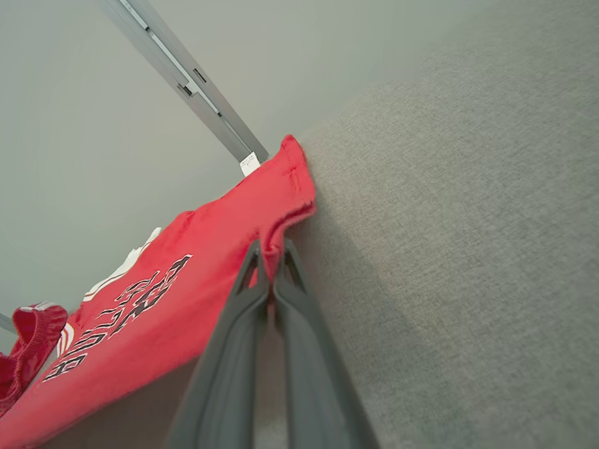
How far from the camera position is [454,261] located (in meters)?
0.176

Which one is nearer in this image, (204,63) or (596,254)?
(596,254)

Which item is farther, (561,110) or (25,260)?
(25,260)

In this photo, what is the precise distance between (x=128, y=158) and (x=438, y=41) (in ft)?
2.206

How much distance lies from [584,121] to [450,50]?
0.194 meters

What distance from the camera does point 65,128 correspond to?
641 millimetres

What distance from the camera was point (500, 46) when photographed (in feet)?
0.949

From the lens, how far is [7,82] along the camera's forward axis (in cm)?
56.5

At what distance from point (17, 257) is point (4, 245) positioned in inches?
2.00

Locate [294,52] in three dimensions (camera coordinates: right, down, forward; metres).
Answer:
(-0.010, -0.372, 0.660)

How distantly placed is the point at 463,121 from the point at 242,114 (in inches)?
22.25

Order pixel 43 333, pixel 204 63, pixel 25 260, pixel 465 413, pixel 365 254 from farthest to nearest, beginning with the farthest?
pixel 25 260, pixel 204 63, pixel 43 333, pixel 365 254, pixel 465 413

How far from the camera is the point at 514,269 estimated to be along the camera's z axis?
0.516 feet

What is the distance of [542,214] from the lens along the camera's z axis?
16.6 centimetres

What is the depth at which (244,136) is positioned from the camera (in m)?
0.741

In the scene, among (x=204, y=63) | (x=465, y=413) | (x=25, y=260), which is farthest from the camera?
(x=25, y=260)

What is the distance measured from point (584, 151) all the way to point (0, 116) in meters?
0.948

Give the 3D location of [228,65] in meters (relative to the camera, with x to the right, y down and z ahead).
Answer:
(-0.153, -0.346, 0.649)

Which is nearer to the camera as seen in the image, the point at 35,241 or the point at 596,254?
the point at 596,254

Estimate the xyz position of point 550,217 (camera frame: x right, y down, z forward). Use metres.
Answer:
(0.122, -0.004, 0.163)

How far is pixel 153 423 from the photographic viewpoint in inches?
8.03

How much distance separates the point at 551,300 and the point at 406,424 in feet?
0.270

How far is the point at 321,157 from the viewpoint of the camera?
33.1 centimetres
